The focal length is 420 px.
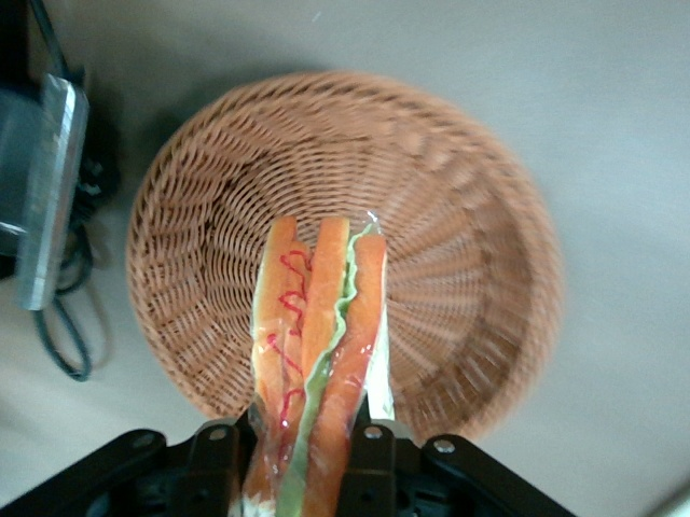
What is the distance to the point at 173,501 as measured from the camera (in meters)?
0.085

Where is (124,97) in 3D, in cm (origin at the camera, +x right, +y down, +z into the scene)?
(-16.2, -12.1, 30.2)

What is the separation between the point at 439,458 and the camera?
0.342ft

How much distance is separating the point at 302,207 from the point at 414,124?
10.5 cm

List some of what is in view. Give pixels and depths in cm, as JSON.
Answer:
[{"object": "basket", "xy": [453, 215], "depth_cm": 29.0}]

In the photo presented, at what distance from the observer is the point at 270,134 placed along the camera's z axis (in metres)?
0.272

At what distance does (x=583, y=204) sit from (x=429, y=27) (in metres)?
0.158

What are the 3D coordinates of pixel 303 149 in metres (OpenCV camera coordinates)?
(-0.031, -0.079, 0.287)

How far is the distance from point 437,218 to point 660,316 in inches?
7.40

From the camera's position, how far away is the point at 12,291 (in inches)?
15.09

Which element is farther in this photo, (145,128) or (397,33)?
(145,128)

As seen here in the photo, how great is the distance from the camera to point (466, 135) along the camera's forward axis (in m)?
0.231

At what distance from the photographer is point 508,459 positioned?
0.382 meters

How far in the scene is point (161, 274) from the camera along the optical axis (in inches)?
12.15

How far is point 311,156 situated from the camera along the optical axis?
28.7 cm

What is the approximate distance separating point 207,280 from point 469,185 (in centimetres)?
21.3

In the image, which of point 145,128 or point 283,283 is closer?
point 283,283

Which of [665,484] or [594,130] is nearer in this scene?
[594,130]
